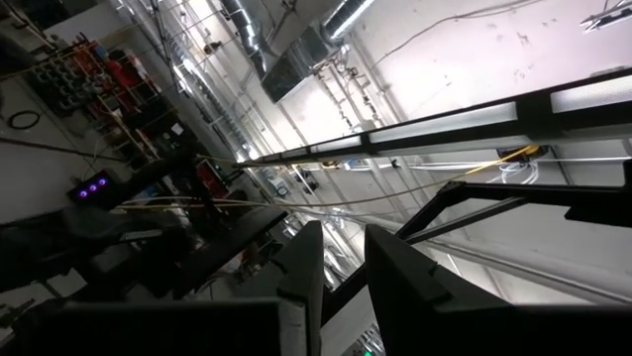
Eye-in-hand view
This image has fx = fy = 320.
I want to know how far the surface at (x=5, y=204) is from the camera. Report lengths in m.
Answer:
Approx. 2.129 metres
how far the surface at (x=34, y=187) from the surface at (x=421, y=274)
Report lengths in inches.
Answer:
Approx. 126.7 inches
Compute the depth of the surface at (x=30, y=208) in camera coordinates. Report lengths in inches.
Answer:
Approx. 90.3 inches
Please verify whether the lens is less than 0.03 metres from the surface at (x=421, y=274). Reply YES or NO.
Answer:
NO
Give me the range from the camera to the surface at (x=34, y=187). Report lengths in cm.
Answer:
Approx. 244.0 centimetres
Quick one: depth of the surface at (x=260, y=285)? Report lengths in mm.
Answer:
Approx. 62 millimetres
